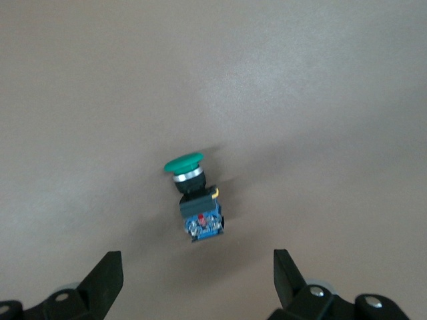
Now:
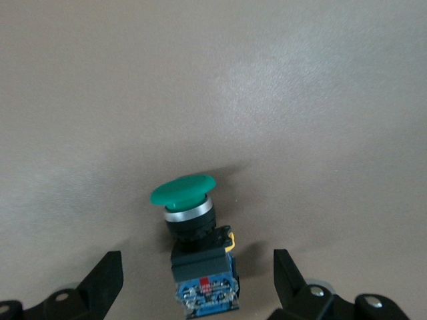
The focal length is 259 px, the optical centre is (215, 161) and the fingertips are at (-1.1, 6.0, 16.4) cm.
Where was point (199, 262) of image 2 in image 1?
[196, 205]
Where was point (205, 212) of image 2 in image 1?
[198, 174]
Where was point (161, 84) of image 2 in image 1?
[165, 97]
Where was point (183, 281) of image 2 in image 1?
[188, 217]
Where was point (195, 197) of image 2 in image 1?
[190, 164]
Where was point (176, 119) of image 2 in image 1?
[176, 118]
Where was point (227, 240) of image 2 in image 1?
[213, 191]
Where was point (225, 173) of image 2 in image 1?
[210, 151]
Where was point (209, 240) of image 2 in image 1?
[201, 191]
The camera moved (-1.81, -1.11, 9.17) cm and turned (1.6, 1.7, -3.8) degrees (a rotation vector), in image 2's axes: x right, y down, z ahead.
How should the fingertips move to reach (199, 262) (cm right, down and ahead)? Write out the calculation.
Match in image 1: (196, 205)
Lens distortion: small
Without the rotation = (196, 205) rotated by (-1.6, -1.7, 3.8) degrees = (185, 211)
Shift in y = 211 − 262 = -51 px
Pixels from centre = 211 − 161 = 50 px
Depth = (focal length × move down − pixels from centre × move ahead) / shift = (259 × (-1.11) − 50 × 9.17) / (-51) = (-287.49 − 458.5) / (-51) = -745.99 / (-51) = 14.6 cm
Right of the camera = (x − centre x) × depth / focal length = (199 − 215) × 14.6 / 259 = -0.9 cm
Down from the camera = (y − centre y) × depth / focal length = (262 − 161) × 14.6 / 259 = 5.7 cm
Offset = (right, down, depth) − fingertips = (-0.9, 5.7, 14.6) − (-1.1, 6.0, 16.4) = (0.2, -0.3, -1.8) cm
Would the fingertips close on that exact spot? yes
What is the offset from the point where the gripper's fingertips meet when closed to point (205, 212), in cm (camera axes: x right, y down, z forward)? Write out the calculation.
Match in image 1: (198, 174)
Lens distortion: small
Without the rotation = (198, 174) rotated by (-1.6, -1.7, 3.8) degrees = (189, 180)
Shift in y = 180 − 212 = -32 px
Pixels from centre = 180 − 161 = 19 px
Depth = (focal length × move down − pixels from centre × move ahead) / shift = (259 × (-1.11) − 19 × 9.17) / (-32) = (-287.49 − 174.23) / (-32) = -461.72 / (-32) = 14.4 cm
Right of the camera = (x − centre x) × depth / focal length = (205 − 215) × 14.4 / 259 = -0.6 cm
Down from the camera = (y − centre y) × depth / focal length = (212 − 161) × 14.4 / 259 = 2.8 cm
Offset = (right, down, depth) − fingertips = (-0.6, 2.8, 14.4) − (-1.1, 6.0, 16.4) = (0.5, -3.2, -2.0) cm
Would the fingertips close on that exact spot? no
